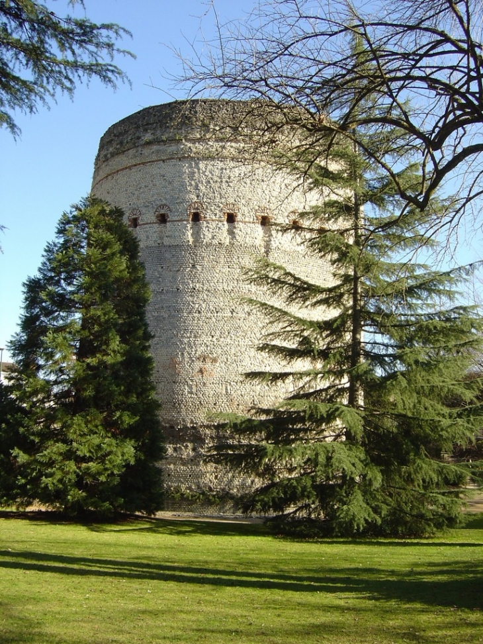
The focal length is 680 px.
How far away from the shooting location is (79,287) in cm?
1329

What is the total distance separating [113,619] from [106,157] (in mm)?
14592

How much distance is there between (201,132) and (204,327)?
4741 mm

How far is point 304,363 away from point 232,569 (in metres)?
9.05

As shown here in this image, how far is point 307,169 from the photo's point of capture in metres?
6.72

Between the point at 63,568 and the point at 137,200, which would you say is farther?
the point at 137,200

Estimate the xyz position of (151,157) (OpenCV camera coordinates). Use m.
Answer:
(-2.24, -4.07, 16.77)

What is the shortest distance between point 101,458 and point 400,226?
22.2 ft

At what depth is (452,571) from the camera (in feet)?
25.3

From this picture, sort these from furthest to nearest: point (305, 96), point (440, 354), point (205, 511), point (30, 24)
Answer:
point (205, 511) > point (440, 354) > point (30, 24) > point (305, 96)

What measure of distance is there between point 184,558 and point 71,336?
5940 millimetres

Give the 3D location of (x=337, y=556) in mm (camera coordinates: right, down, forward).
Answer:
(1263, 3104, 8930)

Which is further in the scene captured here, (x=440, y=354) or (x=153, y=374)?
(x=153, y=374)

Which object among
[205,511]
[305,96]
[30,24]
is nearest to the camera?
[305,96]

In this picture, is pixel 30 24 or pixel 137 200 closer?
pixel 30 24

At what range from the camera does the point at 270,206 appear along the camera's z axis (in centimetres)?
1638

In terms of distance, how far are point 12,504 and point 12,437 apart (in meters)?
1.25

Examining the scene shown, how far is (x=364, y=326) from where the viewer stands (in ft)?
40.9

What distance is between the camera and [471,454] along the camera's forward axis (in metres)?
21.3

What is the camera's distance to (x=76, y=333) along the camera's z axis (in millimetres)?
13055

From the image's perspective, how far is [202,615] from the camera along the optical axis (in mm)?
5410

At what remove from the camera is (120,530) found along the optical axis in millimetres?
11977

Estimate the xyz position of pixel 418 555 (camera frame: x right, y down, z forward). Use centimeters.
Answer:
(242, 319, 924)
